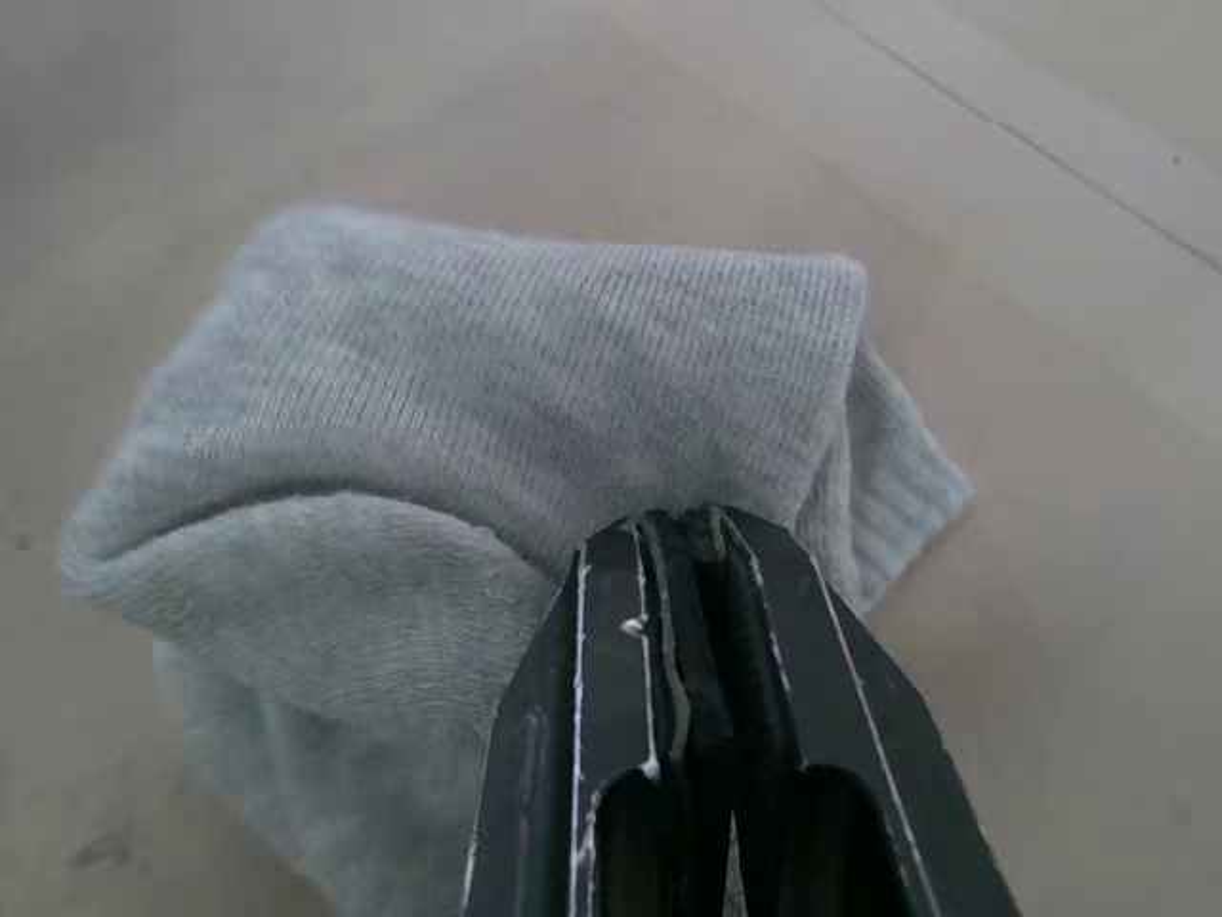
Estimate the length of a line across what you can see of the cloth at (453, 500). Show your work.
True size: about 9.9 cm
Endpoints: (176, 704), (785, 256)
Size in pixels = sqrt((785 - 176)^2 + (704 - 256)^2) = 756 px
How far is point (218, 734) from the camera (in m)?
0.094
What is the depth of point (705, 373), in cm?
9.5
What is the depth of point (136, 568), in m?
0.081
